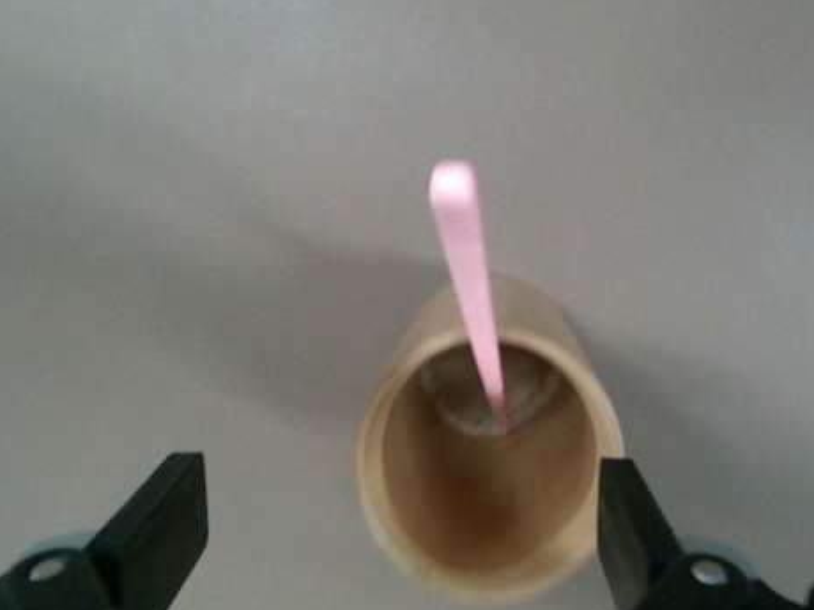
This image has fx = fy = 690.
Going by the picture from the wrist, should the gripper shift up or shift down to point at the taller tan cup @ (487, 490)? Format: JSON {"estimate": "down"}
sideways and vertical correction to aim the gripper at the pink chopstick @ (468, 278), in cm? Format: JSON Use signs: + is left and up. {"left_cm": -1.6, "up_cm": 3.8}
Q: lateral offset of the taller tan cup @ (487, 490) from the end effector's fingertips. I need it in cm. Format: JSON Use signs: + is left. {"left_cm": -2.5}
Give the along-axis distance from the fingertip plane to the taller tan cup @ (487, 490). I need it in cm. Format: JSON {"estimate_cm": 9.7}
